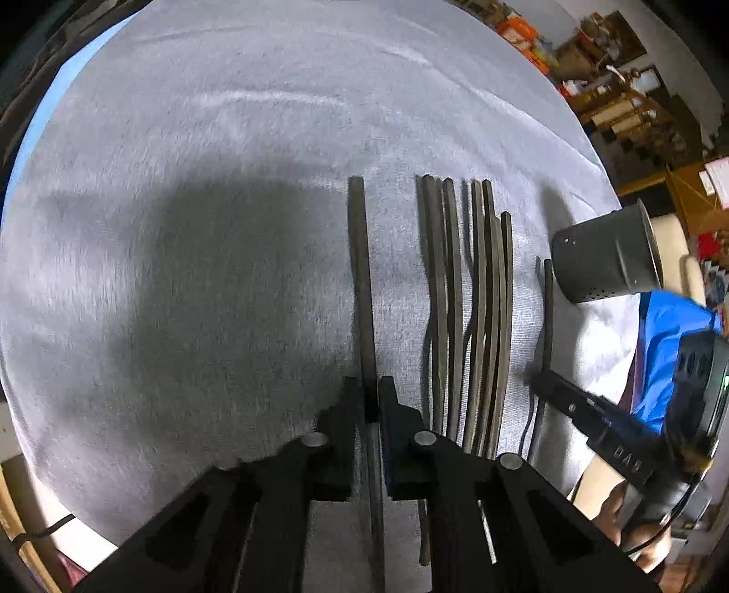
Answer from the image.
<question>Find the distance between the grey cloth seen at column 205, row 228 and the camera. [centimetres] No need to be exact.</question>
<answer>10cm</answer>
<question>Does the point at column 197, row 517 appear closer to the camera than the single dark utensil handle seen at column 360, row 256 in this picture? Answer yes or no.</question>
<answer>yes</answer>
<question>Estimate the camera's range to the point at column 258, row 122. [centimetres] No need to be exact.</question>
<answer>12cm</answer>
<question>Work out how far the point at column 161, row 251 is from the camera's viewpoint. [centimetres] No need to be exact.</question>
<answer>9cm</answer>
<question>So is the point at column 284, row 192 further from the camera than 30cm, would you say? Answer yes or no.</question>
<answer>no</answer>
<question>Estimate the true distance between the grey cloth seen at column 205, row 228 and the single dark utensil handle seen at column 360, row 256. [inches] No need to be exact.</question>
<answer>3in</answer>
